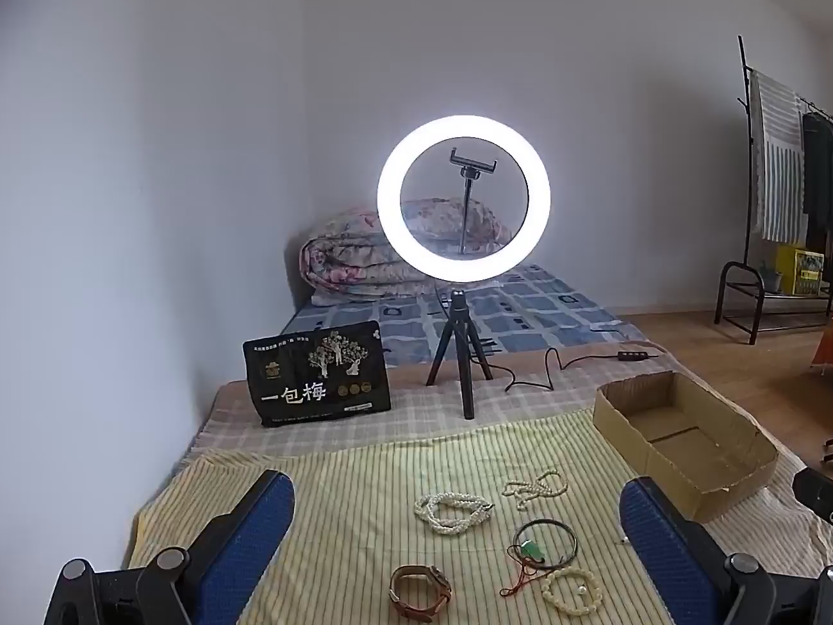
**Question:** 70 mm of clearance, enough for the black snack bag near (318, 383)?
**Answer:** no

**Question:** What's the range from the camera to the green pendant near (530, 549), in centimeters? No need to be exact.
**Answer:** about 38 cm

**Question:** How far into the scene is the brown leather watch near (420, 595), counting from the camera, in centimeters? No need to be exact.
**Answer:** about 34 cm

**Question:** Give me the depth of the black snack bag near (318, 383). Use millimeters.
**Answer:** about 622 mm

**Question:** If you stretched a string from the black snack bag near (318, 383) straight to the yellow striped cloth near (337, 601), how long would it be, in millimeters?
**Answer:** about 373 mm

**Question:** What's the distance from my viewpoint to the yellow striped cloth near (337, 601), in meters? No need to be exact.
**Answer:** about 0.33 m

